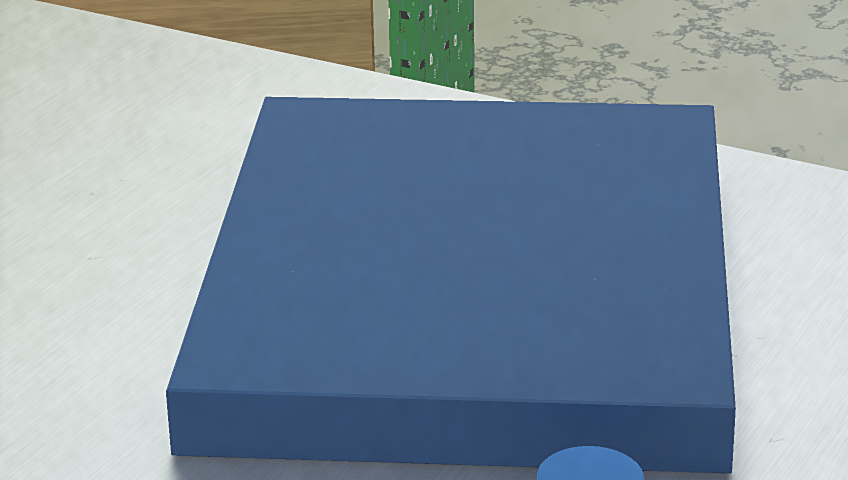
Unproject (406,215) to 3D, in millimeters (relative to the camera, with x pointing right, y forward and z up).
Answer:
(-7, 914, 10)

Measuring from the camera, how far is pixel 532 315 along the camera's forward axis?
843 millimetres

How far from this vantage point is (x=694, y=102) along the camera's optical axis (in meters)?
3.045

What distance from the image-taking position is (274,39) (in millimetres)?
2653

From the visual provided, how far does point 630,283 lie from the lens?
863 mm

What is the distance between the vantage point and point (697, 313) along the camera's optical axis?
0.842 meters

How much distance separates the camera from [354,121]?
3.256ft

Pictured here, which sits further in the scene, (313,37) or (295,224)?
(313,37)

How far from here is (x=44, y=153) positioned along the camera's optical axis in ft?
3.394

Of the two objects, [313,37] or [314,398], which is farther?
[313,37]

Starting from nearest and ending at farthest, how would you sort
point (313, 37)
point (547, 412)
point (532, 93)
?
point (547, 412), point (313, 37), point (532, 93)

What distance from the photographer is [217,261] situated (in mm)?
884

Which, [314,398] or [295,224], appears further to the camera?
[295,224]

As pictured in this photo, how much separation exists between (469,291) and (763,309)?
0.410ft

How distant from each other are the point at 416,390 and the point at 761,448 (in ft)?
0.416

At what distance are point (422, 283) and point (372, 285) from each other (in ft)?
0.063

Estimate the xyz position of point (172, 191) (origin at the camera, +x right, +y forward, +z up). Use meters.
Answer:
(-0.111, 0.999, 0.021)

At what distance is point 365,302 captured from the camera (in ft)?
2.801

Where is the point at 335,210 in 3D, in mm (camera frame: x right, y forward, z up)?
(-36, 919, 12)

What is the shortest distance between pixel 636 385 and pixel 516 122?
218 mm

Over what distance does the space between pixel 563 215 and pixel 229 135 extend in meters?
0.203

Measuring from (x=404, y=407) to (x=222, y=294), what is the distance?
10.2 centimetres

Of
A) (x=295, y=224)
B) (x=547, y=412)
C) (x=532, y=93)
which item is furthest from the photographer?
(x=532, y=93)
